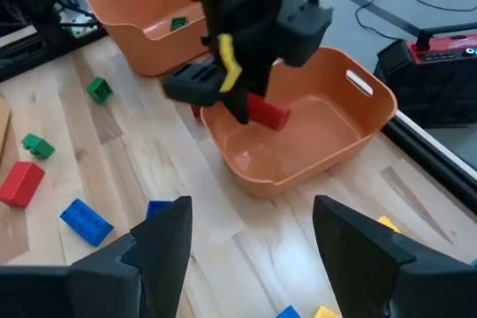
**If I rotate the picture 90 degrees clockwise, is the gripper below or above the red block seen at (x=18, y=188)?**
below

**Where would the blue block seen at (x=91, y=226) land, top or bottom, once the image is given a quarter-turn clockwise?**
top

**To correct an aim that landed on the red block seen at (x=18, y=188) when the blue block seen at (x=91, y=226) was the target, which way in the image should it move, left or right?**
right

